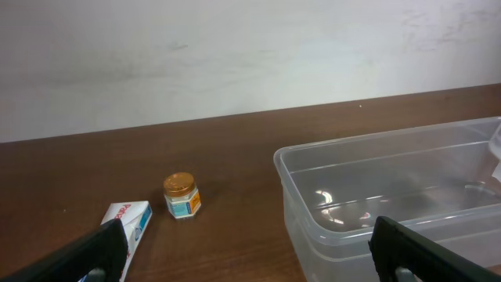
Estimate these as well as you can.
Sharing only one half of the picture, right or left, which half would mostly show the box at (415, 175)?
right
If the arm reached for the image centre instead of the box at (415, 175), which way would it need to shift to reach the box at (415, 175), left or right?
right
